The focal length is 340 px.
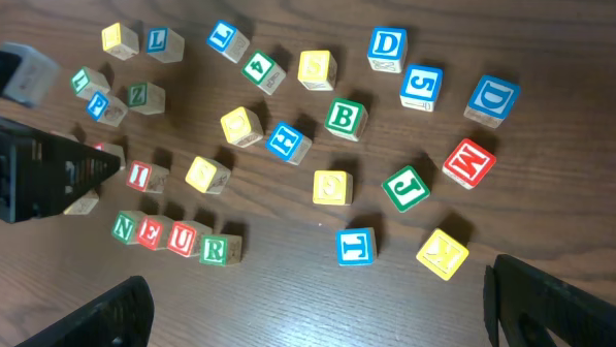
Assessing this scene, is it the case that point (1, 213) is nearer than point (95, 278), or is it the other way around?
point (1, 213)

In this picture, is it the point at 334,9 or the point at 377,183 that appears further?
the point at 334,9

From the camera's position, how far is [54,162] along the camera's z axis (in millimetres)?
265

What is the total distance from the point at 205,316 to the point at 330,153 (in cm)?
22.3

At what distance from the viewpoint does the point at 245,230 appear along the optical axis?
0.362 meters

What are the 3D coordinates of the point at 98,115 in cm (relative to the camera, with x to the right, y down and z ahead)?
(-26.1, -7.3, 41.4)

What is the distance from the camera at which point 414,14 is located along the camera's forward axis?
328mm

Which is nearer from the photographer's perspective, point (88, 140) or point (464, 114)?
point (464, 114)

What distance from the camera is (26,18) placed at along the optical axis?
21.22 inches

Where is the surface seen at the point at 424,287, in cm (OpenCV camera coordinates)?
(10.3, 10.1, 29.6)

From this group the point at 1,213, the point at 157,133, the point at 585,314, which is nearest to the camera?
the point at 585,314

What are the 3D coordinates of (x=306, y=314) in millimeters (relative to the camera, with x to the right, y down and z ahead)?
(-1, 138, 328)

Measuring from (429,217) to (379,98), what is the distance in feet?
0.405

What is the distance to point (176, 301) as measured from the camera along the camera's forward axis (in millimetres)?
380

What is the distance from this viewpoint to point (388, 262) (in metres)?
0.308

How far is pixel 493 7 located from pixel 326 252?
0.911ft

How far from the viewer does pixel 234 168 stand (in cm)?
37.5

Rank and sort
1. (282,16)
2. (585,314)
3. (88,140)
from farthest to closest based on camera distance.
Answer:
(88,140) > (282,16) > (585,314)

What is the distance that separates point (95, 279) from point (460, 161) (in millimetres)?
448

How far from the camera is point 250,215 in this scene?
362 mm

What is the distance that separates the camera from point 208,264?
1.220ft

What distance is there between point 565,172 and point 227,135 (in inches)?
12.11

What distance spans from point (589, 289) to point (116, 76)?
22.25 inches
